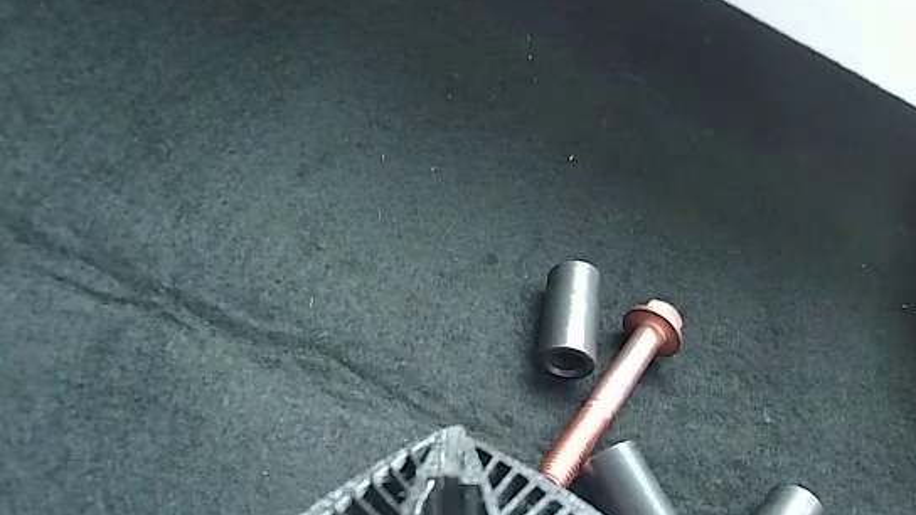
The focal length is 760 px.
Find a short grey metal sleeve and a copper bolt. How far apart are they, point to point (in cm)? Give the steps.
Short grey metal sleeve: pixel (566, 350), depth: about 21.9 cm
Copper bolt: pixel (652, 325), depth: about 23.9 cm
Gap in the image plane: about 2.9 cm
Depth gap = 23.9 - 21.9 = 2.0 cm
Total distance = sqrt(gap in the image plane^2 + depth gap^2) = sqrt(2.9^2 + 2.0^2) = 3.5 cm
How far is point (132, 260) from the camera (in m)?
0.196
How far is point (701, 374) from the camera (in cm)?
25.3
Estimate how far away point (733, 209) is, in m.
0.306
